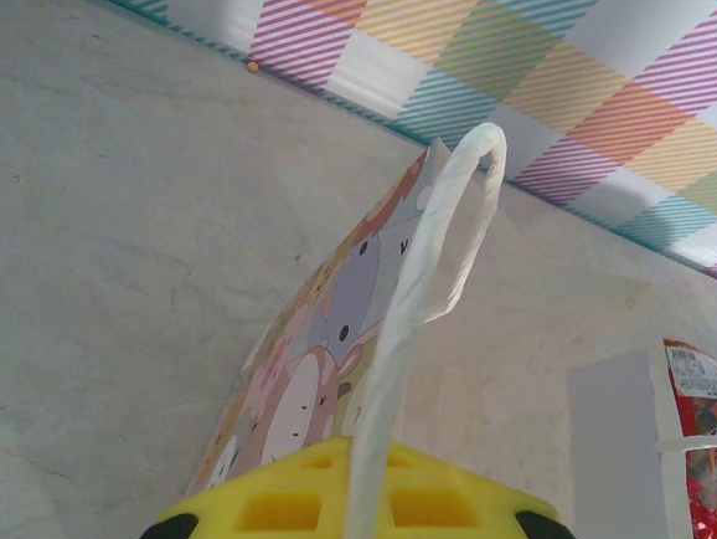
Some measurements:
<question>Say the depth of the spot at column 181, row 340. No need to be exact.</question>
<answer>Depth: 15 in.</answer>
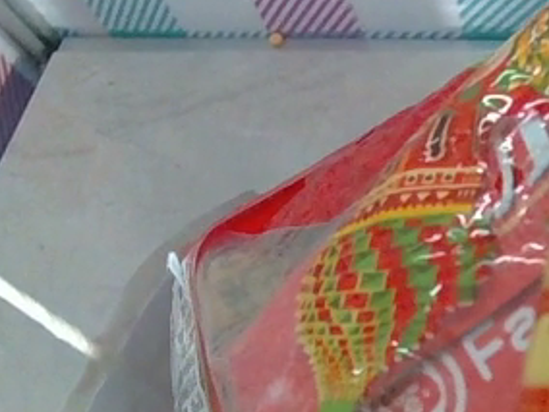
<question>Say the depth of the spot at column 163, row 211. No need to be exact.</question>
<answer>Depth: 24 in.</answer>
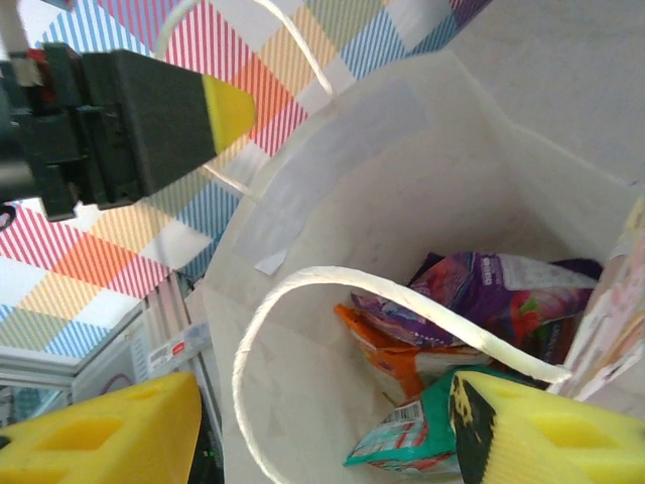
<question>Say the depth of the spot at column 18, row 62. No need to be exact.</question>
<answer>Depth: 6 in.</answer>
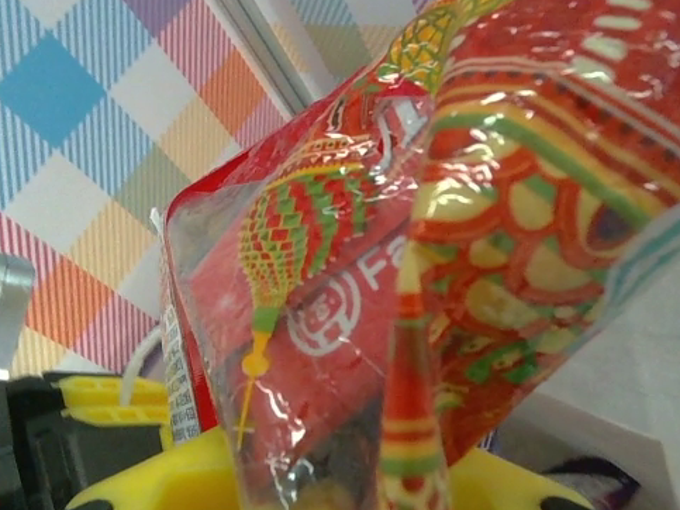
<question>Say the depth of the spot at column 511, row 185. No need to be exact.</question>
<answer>Depth: 2 in.</answer>
